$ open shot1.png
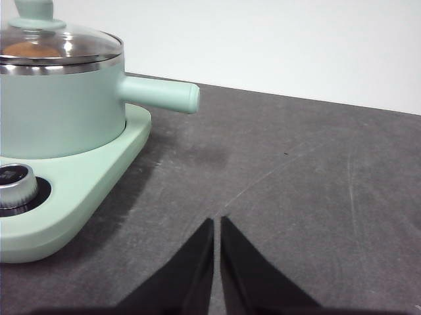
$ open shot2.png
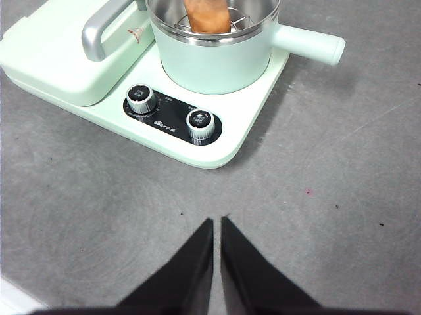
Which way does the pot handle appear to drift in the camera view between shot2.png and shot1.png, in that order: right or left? left
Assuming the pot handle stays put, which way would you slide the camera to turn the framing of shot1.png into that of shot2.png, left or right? left
